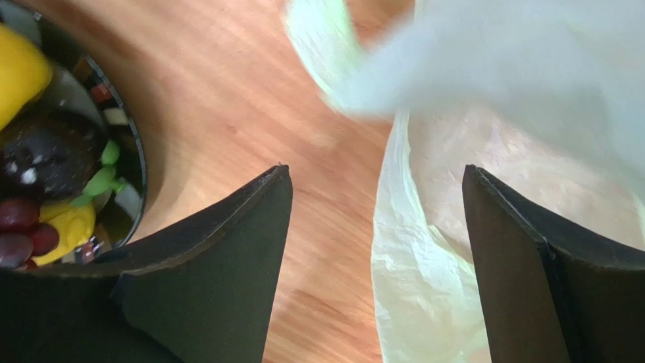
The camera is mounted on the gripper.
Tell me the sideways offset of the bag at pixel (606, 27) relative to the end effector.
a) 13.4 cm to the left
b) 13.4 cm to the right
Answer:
b
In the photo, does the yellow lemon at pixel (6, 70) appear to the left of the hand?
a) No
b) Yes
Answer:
b
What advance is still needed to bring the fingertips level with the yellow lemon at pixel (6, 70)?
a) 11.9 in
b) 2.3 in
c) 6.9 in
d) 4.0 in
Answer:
d
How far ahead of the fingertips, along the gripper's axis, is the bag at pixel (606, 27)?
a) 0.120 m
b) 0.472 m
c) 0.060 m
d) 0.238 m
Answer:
a
